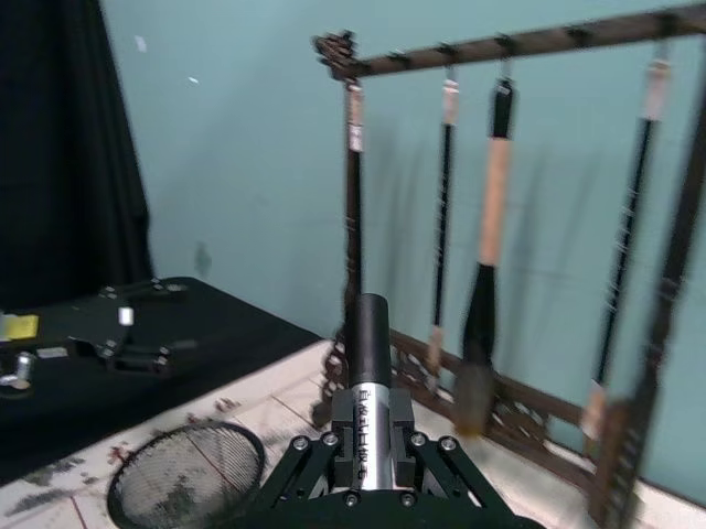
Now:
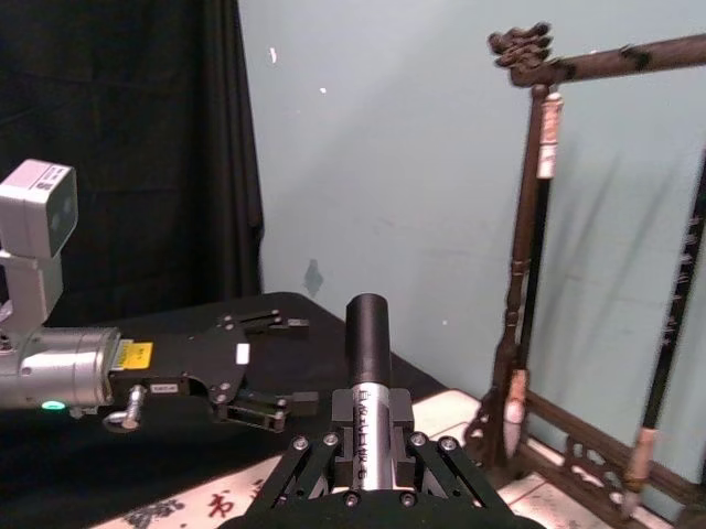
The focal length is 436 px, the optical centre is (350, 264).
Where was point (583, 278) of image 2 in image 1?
[411, 231]
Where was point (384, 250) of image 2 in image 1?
[263, 226]
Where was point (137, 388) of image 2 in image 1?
[25, 354]
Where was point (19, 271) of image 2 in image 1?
out of view
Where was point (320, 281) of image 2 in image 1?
[209, 262]
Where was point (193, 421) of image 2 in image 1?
[88, 394]
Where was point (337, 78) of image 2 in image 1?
[205, 68]
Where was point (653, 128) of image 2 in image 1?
[444, 111]
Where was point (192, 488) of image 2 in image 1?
[91, 446]
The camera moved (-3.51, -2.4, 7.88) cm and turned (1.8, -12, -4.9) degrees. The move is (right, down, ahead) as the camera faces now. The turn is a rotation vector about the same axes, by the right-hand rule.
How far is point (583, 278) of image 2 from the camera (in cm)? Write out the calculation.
Match in image 1: (411, 231)
Lens distortion: small
Corrected for the turn = (411, 231) rotated by (-1.8, 12, 4.9) degrees = (510, 253)
Disparity in x = 510 − 583 = -73 px
Pixels from centre = 510 − 350 = 160 px
Depth = (focal length × move right − pixels from centre × move ahead) ÷ disparity = (436 × (-3.51) − 160 × 7.88) ÷ (-73) = (-1530.36 − 1260.8) ÷ (-73) = -2791.16 ÷ (-73) = 38.2 cm
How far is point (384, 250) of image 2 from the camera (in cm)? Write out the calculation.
Match in image 1: (263, 226)
Lens distortion: small
Corrected for the turn = (263, 226) rotated by (-1.8, 12, 4.9) degrees = (358, 237)
Disparity in x = 358 − 384 = -26 px
Pixels from centre = 358 − 350 = 8 px
Depth = (focal length × move right − pixels from centre × move ahead) ÷ disparity = (436 × (-3.51) − 8 × 7.88) ÷ (-26) = (-1530.36 − 63.04) ÷ (-26) = -1593.4 ÷ (-26) = 61.3 cm
